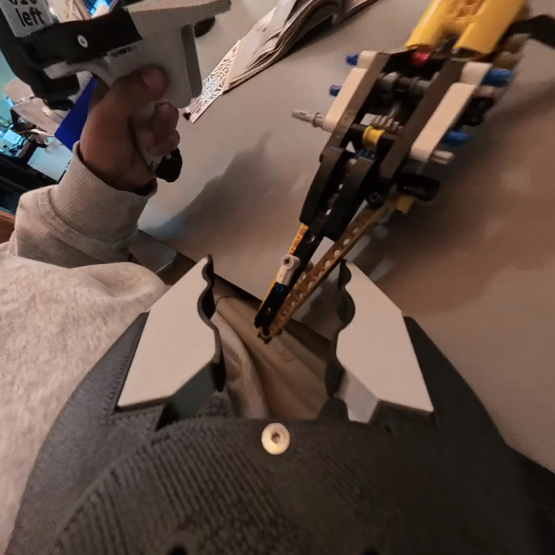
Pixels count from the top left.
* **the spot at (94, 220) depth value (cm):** 25
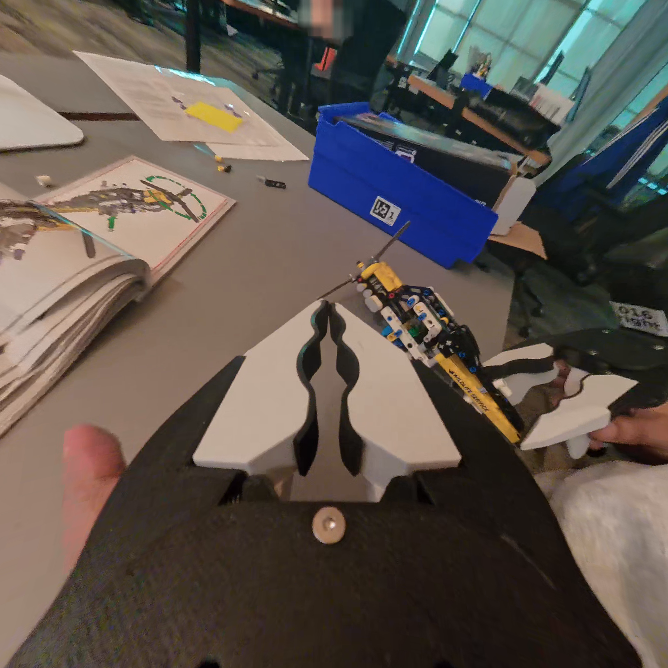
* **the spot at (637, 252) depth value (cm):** 21
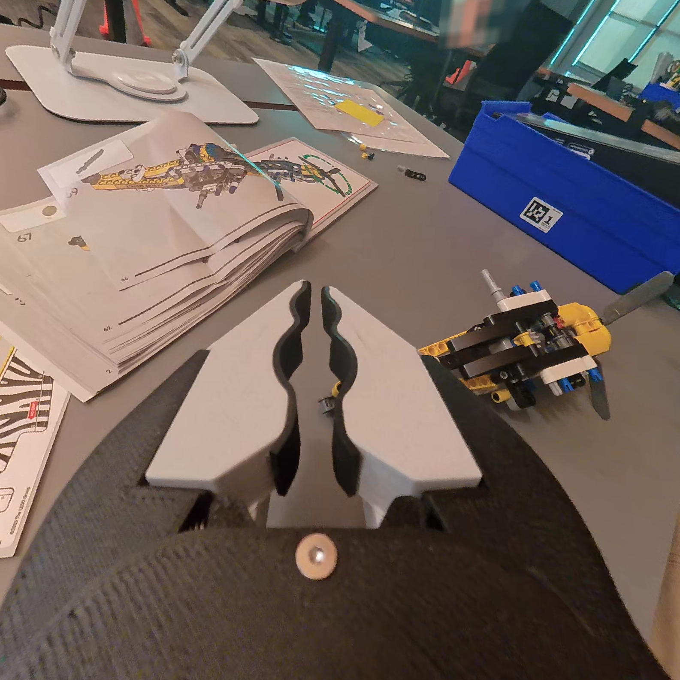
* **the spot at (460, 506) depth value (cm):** 6
